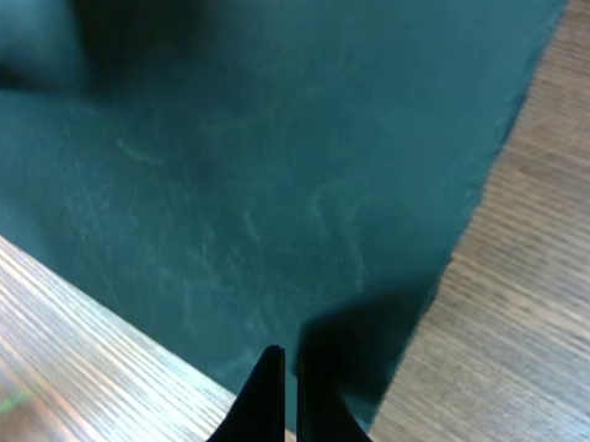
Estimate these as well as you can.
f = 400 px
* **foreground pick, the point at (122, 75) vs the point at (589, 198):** The point at (122, 75).
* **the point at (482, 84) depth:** 6.9 cm.
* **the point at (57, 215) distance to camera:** 13.0 cm.
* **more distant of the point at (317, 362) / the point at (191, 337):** The point at (191, 337).
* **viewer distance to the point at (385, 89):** 7.7 cm.
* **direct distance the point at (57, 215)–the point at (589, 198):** 17.8 cm.
